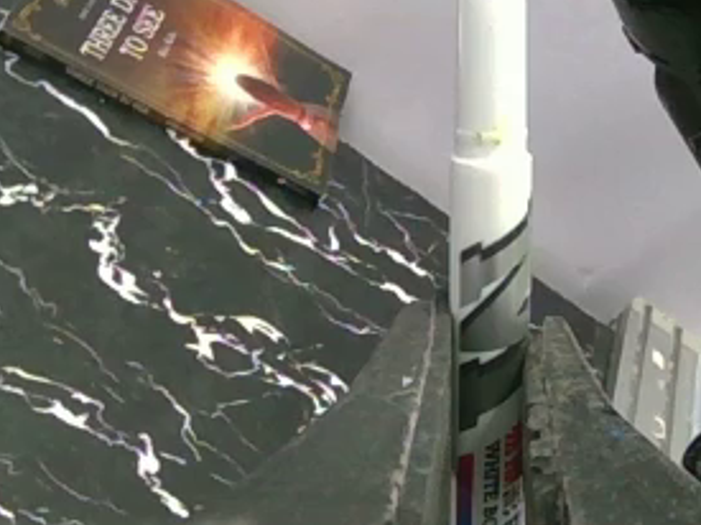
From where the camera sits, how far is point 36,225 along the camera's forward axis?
559mm

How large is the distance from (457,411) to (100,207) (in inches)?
19.21

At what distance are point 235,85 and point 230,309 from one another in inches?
7.57

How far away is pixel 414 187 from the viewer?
82.0 centimetres

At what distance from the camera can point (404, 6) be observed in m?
0.757

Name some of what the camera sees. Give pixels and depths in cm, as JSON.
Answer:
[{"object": "white pen", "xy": [488, 172], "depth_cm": 12.7}]

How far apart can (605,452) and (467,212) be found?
42mm

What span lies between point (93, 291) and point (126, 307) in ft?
0.056

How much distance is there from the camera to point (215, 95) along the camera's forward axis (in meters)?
0.701

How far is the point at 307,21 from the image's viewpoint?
785mm

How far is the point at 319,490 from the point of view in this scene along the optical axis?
0.290ft

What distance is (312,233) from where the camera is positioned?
2.204 ft

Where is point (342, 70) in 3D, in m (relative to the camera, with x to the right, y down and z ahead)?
(-0.003, -0.138, 0.792)

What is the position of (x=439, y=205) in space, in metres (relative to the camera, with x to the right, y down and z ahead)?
(0.067, -0.042, 0.808)

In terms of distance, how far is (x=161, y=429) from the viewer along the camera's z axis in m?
0.508

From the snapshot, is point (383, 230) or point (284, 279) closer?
point (284, 279)

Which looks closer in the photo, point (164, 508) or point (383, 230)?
point (164, 508)

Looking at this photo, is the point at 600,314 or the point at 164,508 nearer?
the point at 164,508
